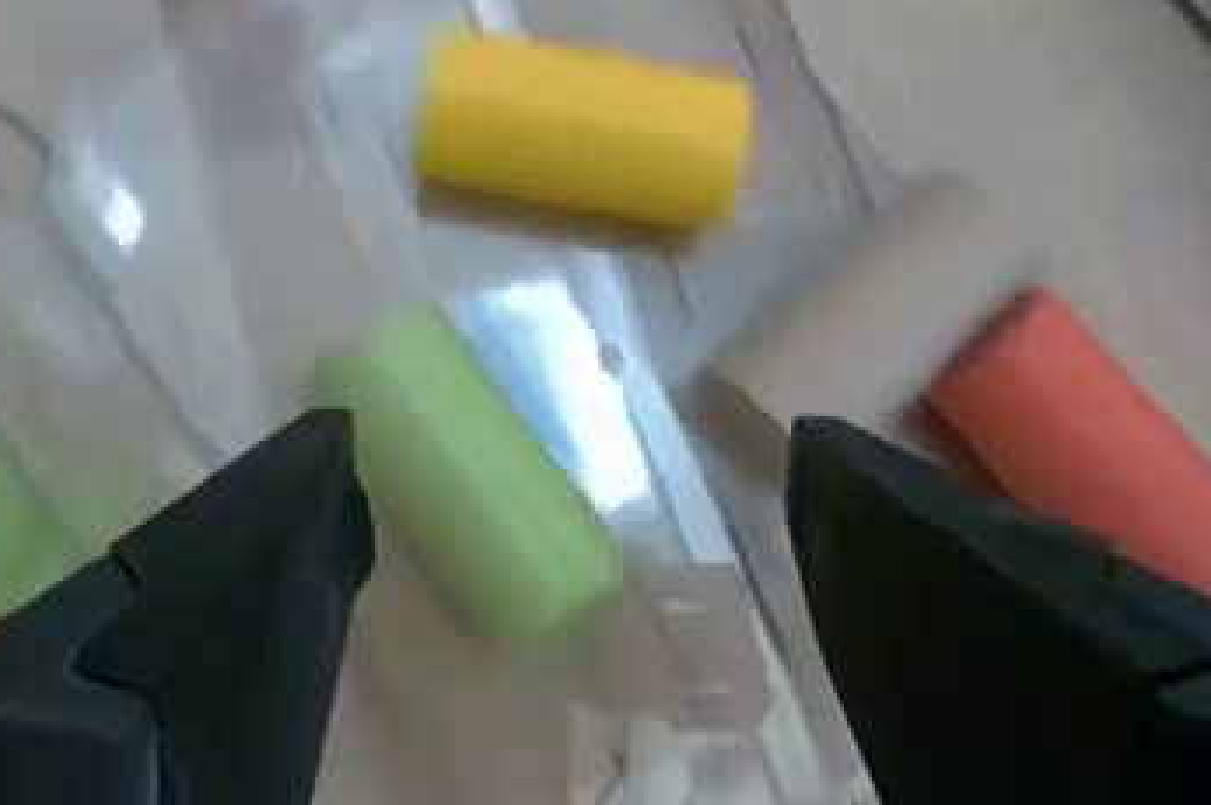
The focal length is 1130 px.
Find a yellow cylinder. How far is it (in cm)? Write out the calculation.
Position in the image: (589, 131)
Edge pixels: (425, 101), (746, 157)
Apparent size = sqrt((746 - 425)^2 + (157 - 101)^2) = 326 px
Physical size: about 6.0 cm
Depth = focal length * physical size / apparent size = 1130 * 6.0 / 326 = 20.8 cm
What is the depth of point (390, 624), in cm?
21.7
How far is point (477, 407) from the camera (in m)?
0.209
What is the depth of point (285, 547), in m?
0.079
